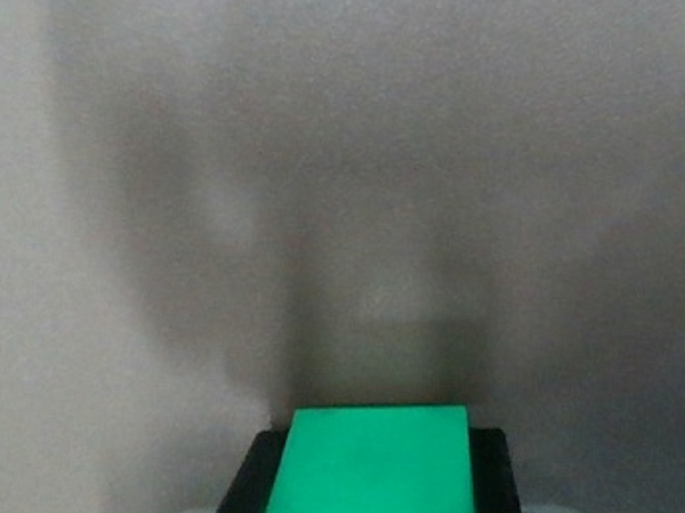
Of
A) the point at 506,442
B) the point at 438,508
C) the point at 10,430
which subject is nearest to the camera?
the point at 438,508

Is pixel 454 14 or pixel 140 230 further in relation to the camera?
pixel 140 230

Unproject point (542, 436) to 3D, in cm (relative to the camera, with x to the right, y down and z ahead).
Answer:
(4.3, 3.8, 16.6)

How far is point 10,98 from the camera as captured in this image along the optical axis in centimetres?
15.2

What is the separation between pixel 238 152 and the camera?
152mm

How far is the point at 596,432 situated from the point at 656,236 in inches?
1.77

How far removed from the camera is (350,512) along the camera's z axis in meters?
0.131

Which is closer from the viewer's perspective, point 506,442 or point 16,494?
point 506,442

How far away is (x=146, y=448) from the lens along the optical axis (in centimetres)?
17.7

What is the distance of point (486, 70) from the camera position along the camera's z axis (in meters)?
0.141

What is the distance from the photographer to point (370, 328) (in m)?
0.161

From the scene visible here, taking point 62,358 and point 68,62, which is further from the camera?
point 62,358

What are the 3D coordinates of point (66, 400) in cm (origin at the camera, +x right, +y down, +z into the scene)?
(-5.8, 3.0, 17.4)

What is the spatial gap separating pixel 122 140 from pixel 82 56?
0.67 inches

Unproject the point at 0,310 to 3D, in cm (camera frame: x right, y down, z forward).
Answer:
(-7.0, 1.1, 16.8)

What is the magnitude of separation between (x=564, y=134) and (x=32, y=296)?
112 millimetres

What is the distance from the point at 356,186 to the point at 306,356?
3.8 centimetres

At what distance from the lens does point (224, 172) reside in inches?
6.04

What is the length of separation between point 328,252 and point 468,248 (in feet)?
0.092

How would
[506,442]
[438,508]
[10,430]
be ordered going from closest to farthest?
1. [438,508]
2. [506,442]
3. [10,430]

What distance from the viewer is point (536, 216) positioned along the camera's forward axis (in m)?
0.150

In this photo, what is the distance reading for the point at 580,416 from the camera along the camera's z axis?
0.163 metres

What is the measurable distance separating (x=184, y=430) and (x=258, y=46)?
0.084 metres
